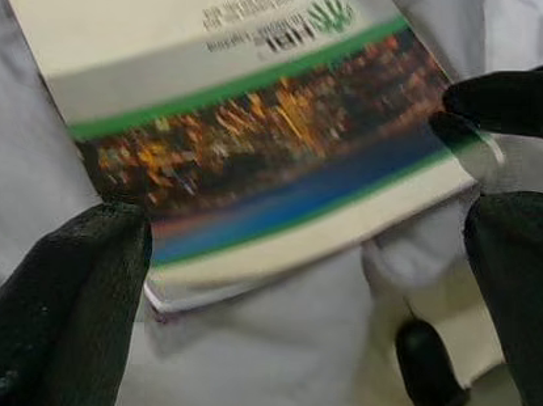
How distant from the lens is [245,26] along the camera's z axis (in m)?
0.29

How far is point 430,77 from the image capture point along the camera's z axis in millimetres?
291

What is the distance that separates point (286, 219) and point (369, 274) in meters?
0.05

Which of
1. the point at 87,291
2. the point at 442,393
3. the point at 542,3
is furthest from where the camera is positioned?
the point at 442,393

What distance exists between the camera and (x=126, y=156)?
0.24m

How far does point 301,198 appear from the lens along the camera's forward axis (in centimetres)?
25.7

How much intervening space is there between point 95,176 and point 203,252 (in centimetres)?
5.9

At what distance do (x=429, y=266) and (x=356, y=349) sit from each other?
0.194ft

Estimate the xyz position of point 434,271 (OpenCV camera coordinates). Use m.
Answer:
(0.090, 0.038, 0.291)

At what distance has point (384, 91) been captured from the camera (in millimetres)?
285

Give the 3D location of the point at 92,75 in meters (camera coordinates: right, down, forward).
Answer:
(-0.090, -0.065, 0.264)

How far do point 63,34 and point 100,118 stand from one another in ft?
0.20

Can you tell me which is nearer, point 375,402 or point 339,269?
point 339,269

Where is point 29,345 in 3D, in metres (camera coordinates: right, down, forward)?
(-0.027, 0.016, 0.060)

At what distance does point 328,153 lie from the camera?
0.27 meters

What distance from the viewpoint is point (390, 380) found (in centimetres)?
73.9

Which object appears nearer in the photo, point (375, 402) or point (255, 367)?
point (255, 367)

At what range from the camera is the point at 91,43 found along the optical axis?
27.5cm

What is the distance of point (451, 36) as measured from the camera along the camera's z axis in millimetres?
295

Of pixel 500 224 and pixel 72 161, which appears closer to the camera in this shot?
pixel 500 224

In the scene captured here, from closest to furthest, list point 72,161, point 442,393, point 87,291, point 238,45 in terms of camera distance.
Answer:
point 87,291 → point 72,161 → point 238,45 → point 442,393

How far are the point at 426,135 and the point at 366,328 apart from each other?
10.7cm
